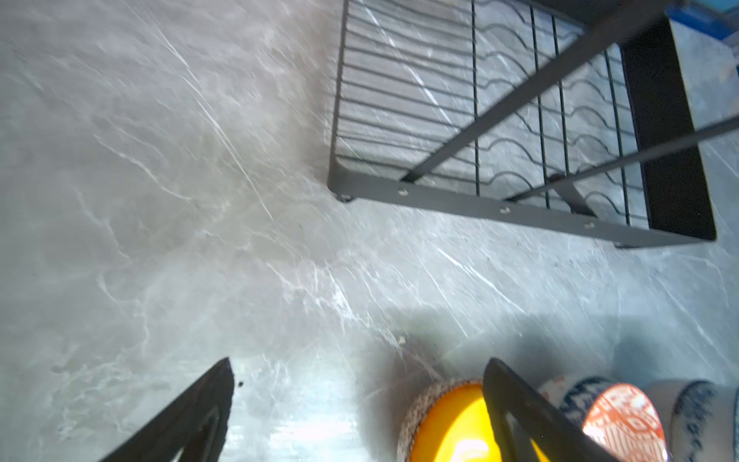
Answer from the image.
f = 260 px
Would point (x=229, y=390) be farther from the viewpoint than point (x=315, y=307)? Answer yes or no. no
How far is point (x=621, y=407) from me, looking through this camera? Reply in plain English. Point (x=621, y=407) sits about 0.231 metres away.
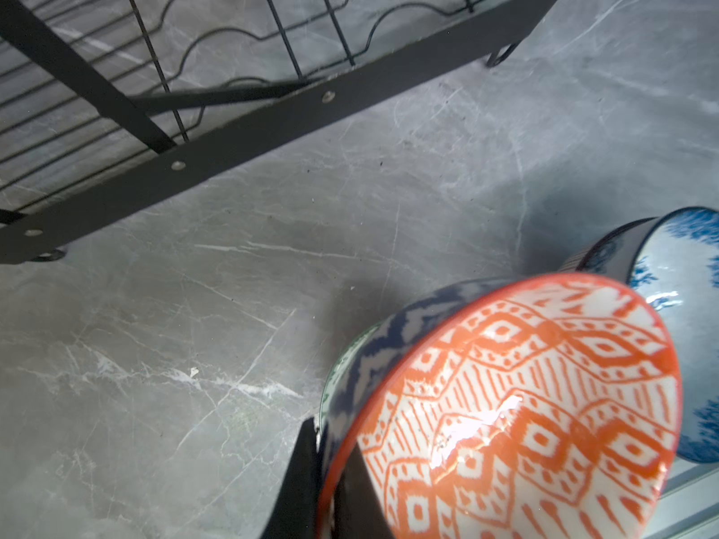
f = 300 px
Would point (x=412, y=192) be farther from the viewpoint than point (x=437, y=414)? Answer yes or no. yes
How far is point (x=75, y=317) from me, looking through this camera? Reply in plain English. Point (x=75, y=317) sits about 0.213 metres away.
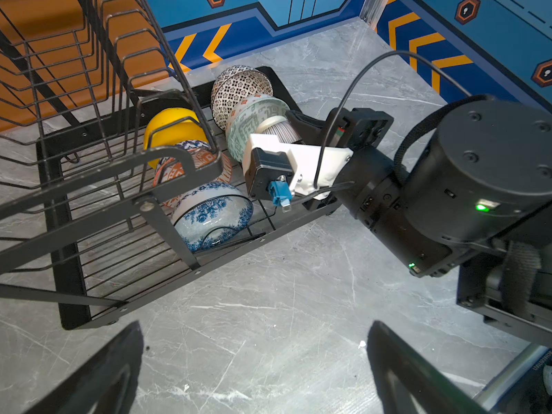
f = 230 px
Would point (x=145, y=320) be farther from the viewpoint than point (x=219, y=128)? Answer yes or no. no
How far is point (x=130, y=166) from me, looking through this camera? Reply in plain English. Point (x=130, y=166) sits about 0.108 metres away.
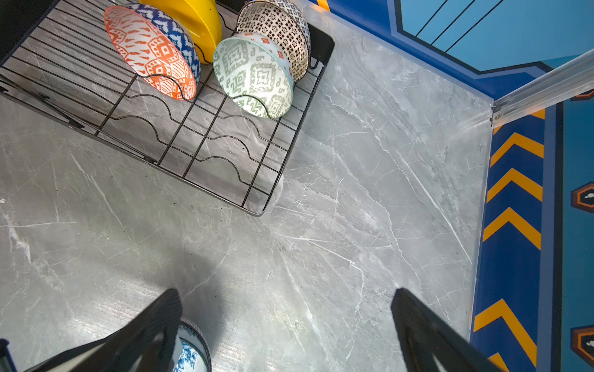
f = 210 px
Would point (x=424, y=358) be farther from the viewpoint than point (x=82, y=267)? Answer yes or no. no
How far is point (x=426, y=337) from me, looking through this camera? Reply in plain English. Point (x=426, y=337) sits about 0.075 metres away.
